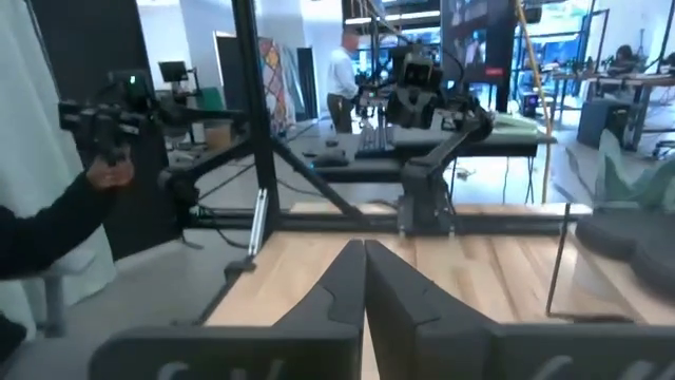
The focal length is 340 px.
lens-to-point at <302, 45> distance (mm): 5296
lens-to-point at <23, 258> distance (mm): 662
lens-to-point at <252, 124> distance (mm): 746
